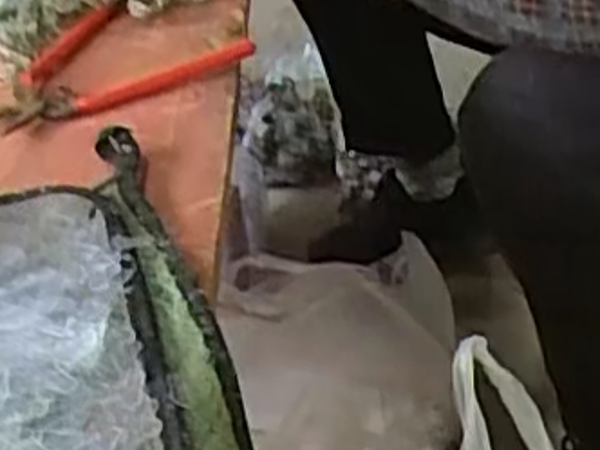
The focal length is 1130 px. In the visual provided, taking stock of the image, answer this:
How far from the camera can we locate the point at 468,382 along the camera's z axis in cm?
63.5

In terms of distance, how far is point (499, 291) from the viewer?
1287 millimetres

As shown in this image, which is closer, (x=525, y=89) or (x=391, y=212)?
(x=525, y=89)

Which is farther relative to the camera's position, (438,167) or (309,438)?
(438,167)

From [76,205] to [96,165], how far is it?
4.7 centimetres

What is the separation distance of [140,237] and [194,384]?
9.6 cm

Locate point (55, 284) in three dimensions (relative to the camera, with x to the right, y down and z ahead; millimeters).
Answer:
(-99, 24, 462)

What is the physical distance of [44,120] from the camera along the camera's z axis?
23.50 inches

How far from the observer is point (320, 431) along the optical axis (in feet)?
3.029

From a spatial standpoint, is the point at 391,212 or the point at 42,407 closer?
the point at 42,407

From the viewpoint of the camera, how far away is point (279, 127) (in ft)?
4.573

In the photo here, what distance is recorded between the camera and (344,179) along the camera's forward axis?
1370 millimetres

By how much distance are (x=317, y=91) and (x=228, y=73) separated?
32.97 inches

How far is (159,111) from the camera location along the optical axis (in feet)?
1.968

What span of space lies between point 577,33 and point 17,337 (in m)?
0.410

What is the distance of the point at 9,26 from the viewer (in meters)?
0.662

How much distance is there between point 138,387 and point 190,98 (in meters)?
0.234

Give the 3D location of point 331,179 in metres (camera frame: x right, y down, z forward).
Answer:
(0.041, -0.058, 1.448)

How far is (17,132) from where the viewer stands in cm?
58.8

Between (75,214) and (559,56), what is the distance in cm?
33.7

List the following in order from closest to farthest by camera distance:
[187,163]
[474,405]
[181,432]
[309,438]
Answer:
[181,432], [187,163], [474,405], [309,438]

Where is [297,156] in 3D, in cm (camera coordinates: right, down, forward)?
(-0.3, -8.6, 142.1)

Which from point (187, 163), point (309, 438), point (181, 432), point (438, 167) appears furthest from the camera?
point (438, 167)
